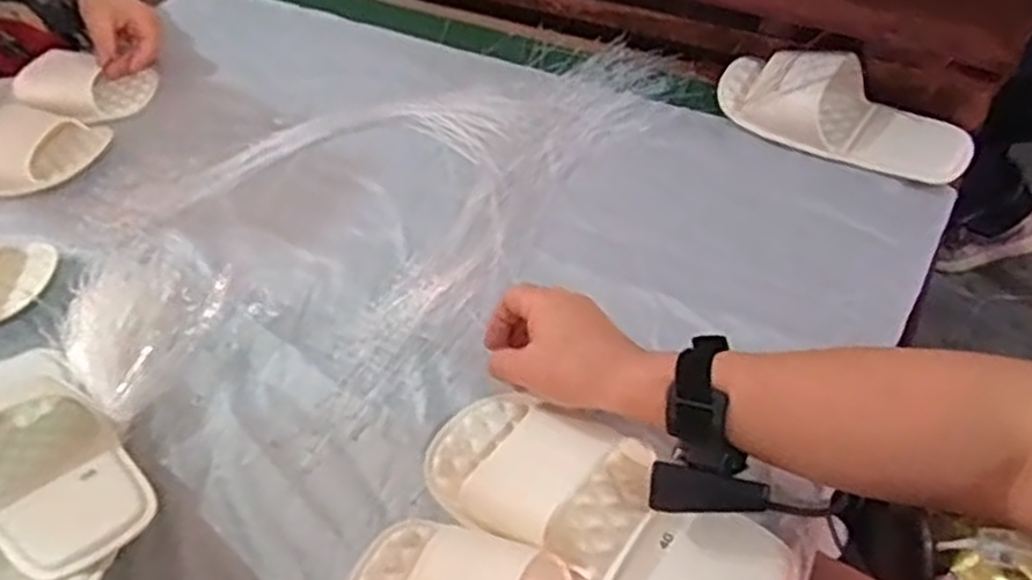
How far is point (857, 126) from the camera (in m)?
0.752
